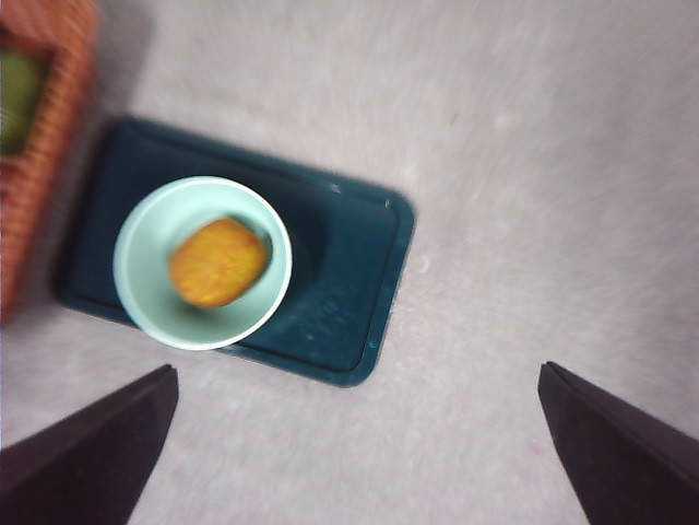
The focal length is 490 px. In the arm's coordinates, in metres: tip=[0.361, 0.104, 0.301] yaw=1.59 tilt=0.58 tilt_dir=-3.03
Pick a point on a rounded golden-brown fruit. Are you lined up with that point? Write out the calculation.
Rounded golden-brown fruit: pixel (222, 259)
Going straight down, the gripper lands at: (376, 368)
Offset right in the image: about -0.111 m
Offset up in the image: about 0.075 m
Image right, in the arm's axes = (cos(yaw), sin(yaw)) = (cos(1.59), sin(1.59)) = (-0.019, 1.000)
Image up, in the arm's axes = (-sin(yaw), cos(yaw)) = (-1.000, -0.019)
Move = offset right * image right + offset up * image up = -0.111 * (-0.019, 1.000) + 0.075 * (-1.000, -0.019) = (-0.073, -0.112) m
Goal = tip + move = (0.361, 0.104) + (-0.073, -0.112) = (0.288, -0.008) m
Distance to move = sqrt((-0.073)^2 + (-0.112)^2) = 0.134 m
Lined up (within 0.02 m)? 0.134 >= 0.02, so no
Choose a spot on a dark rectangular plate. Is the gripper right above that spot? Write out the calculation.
Dark rectangular plate: pixel (351, 226)
Going straight down, the gripper lands at: (376, 368)
Offset right in the image: about -0.021 m
Offset up in the image: about 0.113 m
Image right, in the arm's axes = (cos(yaw), sin(yaw)) = (cos(1.59), sin(1.59)) = (-0.019, 1.000)
Image up, in the arm's axes = (-sin(yaw), cos(yaw)) = (-1.000, -0.019)
Move = offset right * image right + offset up * image up = -0.021 * (-0.019, 1.000) + 0.113 * (-1.000, -0.019) = (-0.113, -0.023) m
Goal = tip + move = (0.361, 0.104) + (-0.113, -0.023) = (0.248, 0.081) m
Distance to move = sqrt((-0.113)^2 + (-0.023)^2) = 0.115 m
Lined up (within 0.02 m)? 0.115 >= 0.02, so no
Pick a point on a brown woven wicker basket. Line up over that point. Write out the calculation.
Brown woven wicker basket: pixel (51, 27)
Going straight down, the gripper lands at: (376, 368)
Offset right in the image: about -0.256 m
Offset up in the image: about 0.259 m
Image right, in the arm's axes = (cos(yaw), sin(yaw)) = (cos(1.59), sin(1.59)) = (-0.019, 1.000)
Image up, in the arm's axes = (-sin(yaw), cos(yaw)) = (-1.000, -0.019)
Move = offset right * image right + offset up * image up = -0.256 * (-0.019, 1.000) + 0.259 * (-1.000, -0.019) = (-0.254, -0.261) m
Goal = tip + move = (0.361, 0.104) + (-0.254, -0.261) = (0.107, -0.157) m
Distance to move = sqrt((-0.254)^2 + (-0.261)^2) = 0.364 m
Lined up before the move (within 0.02 m)? 0.364 >= 0.02, so no
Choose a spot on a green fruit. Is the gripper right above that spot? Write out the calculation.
Green fruit: pixel (23, 71)
Going straight down, the gripper lands at: (376, 368)
Offset right in the image: about -0.254 m
Offset up in the image: about 0.207 m
Image right, in the arm's axes = (cos(yaw), sin(yaw)) = (cos(1.59), sin(1.59)) = (-0.019, 1.000)
Image up, in the arm's axes = (-sin(yaw), cos(yaw)) = (-1.000, -0.019)
Move = offset right * image right + offset up * image up = -0.254 * (-0.019, 1.000) + 0.207 * (-1.000, -0.019) = (-0.202, -0.258) m
Goal = tip + move = (0.361, 0.104) + (-0.202, -0.258) = (0.159, -0.154) m
Distance to move = sqrt((-0.202)^2 + (-0.258)^2) = 0.328 m
Lined up (within 0.02 m)? 0.328 >= 0.02, so no
